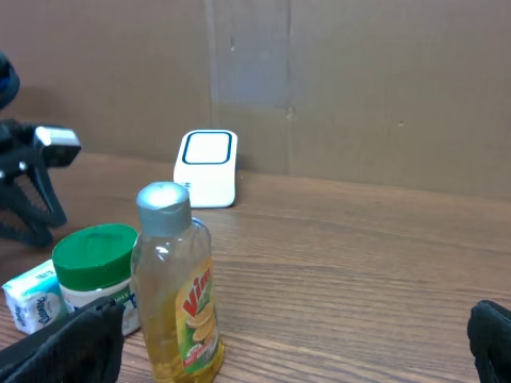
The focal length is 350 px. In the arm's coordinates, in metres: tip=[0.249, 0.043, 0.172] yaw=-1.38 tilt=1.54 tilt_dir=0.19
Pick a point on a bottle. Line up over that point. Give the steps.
Bottle: pixel (175, 287)
Going straight down, the gripper lands: below the picture
Error right in the picture ≈ -0.081 m
Error up in the picture ≈ 0.099 m
Picture right, in the arm's axes = (cos(yaw), sin(yaw)) = (cos(-1.38), sin(-1.38)) = (0.190, -0.982)
Picture up, in the arm's axes = (-sin(yaw), cos(yaw)) = (0.982, 0.190)
Move = error right × picture right + error up × picture up = -0.081 × (0.190, -0.982) + 0.099 × (0.982, 0.190) = (0.082, 0.098) m
Goal = tip + move = (0.249, 0.043) + (0.082, 0.098) = (0.331, 0.141) m
Length of the move = √(0.082² + 0.098²) = 0.128 m
Lined up before the move (within 0.02 m)? 0.128 ≥ 0.02, so no
